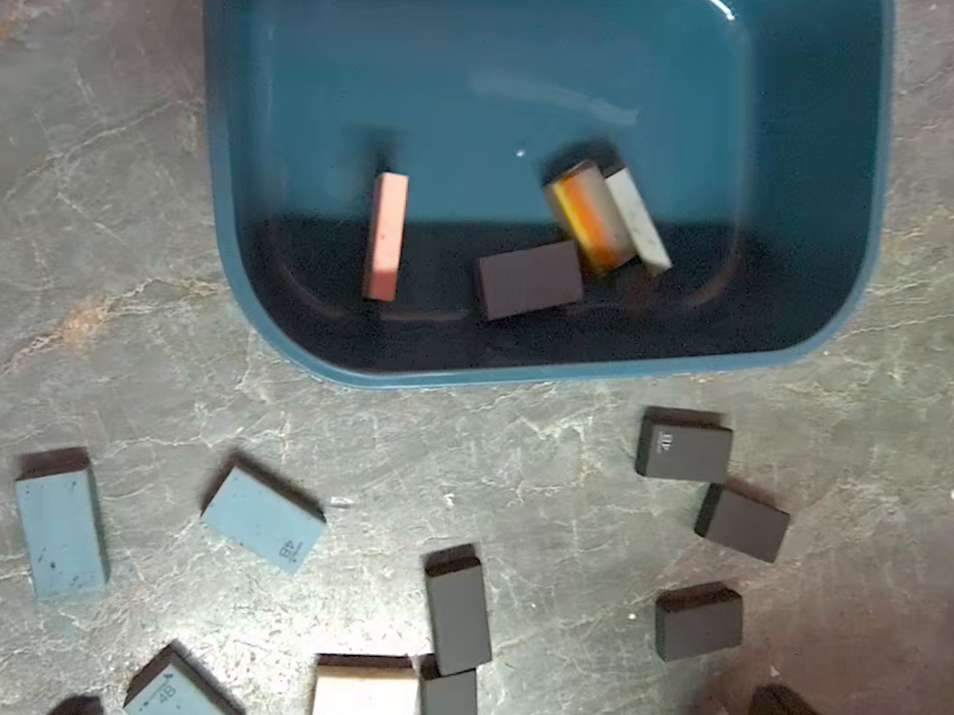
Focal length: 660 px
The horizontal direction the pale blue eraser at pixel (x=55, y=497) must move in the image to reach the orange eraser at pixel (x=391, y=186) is right.
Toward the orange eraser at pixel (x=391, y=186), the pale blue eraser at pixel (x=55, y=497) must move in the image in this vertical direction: up.
